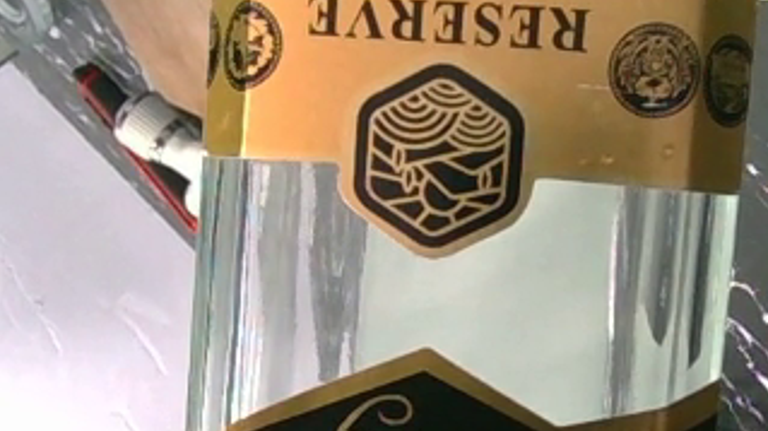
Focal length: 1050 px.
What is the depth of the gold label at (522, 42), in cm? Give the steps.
True span ≈ 5.9 cm
Opposite edges: (212, 25), (750, 55)
Apparent span = sqrt((750 - 212)^2 + (55 - 25)^2) = 539 px
Depth = focal length * true span / apparent span = 1050 * 5.9 / 539 = 11.5 cm
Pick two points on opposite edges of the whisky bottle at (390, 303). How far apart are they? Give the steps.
True span ≈ 6.0 cm
Opposite edges: (198, 290), (722, 328)
Apparent span = sqrt((722 - 198)^2 + (328 - 290)^2) = 525 px
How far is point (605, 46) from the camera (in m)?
0.109
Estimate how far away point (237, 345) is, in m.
0.117
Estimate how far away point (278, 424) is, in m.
0.115
